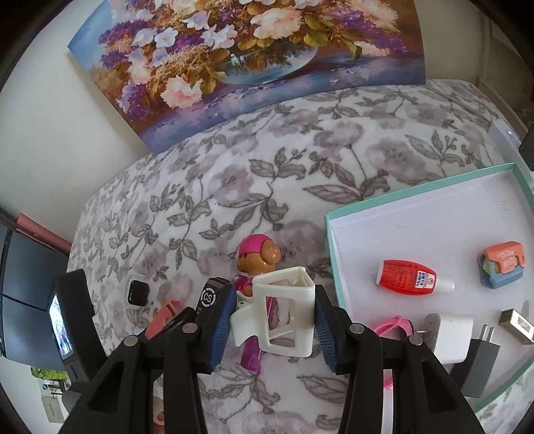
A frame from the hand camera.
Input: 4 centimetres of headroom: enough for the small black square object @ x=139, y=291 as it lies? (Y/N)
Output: Y
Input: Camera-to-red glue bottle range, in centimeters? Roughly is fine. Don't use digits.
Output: fourteen centimetres
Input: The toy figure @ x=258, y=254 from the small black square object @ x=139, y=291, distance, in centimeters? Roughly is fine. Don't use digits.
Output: twenty centimetres
